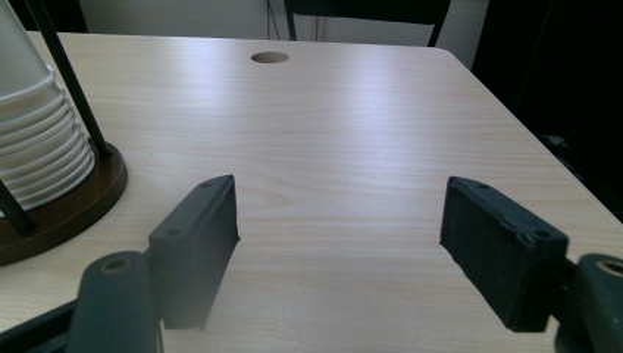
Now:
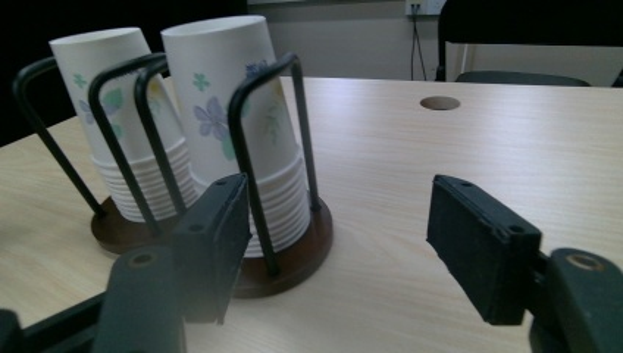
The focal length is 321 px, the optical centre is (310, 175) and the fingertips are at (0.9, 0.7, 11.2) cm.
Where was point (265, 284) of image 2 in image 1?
[10, 243]
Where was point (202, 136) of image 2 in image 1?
out of view
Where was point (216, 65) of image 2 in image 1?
out of view
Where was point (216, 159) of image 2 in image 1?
out of view
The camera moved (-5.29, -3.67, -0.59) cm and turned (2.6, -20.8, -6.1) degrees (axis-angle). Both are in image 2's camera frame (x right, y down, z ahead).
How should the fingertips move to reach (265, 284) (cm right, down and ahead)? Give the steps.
Same point in image 1: (10, 243)
Lens distortion: small
Corrected for the turn = (10, 243) rotated by (-2.6, 20.8, 6.1) degrees = (173, 222)
Disparity in x = 173 − 265 = -92 px
Pixels from centre = 173 − 310 = -137 px
Depth = (focal length × move right − pixels from centre × move ahead) / disparity = (321 × (-5.29) − (-137) × (-0.59)) / (-92) = (-1698.09 − 80.83) / (-92) = -1778.92 / (-92) = 19.3 cm
Right of the camera = (x − centre x) × depth / focal length = (265 − 310) × 19.3 / 321 = -2.7 cm
Down from the camera = (y − centre y) × depth / focal length = (284 − 175) × 19.3 / 321 = 6.6 cm
From the fingertips = (right, down, depth) − fingertips = (-2.7, 6.6, 19.3) − (0.9, 0.7, 11.2) = (-3.6, 5.9, 8.1) cm
If I closed now, would that point be between the fingertips? no
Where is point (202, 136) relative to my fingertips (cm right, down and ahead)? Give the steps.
Same point in image 1: out of view, so can't triangulate
Depth ≈ 16.9 cm
Right of the camera = (x − centre x) × depth / focal length = (202 − 310) × 16.9 / 321 = -5.7 cm
Down from the camera = (y − centre y) × depth / focal length = (136 − 175) × 16.9 / 321 = -2.1 cm
From the fingertips = (right, down, depth) − fingertips = (-5.7, -2.1, 16.9) − (0.9, 0.7, 11.2) = (-6.6, -2.8, 5.7) cm
If I closed now, would that point be between the fingertips? no
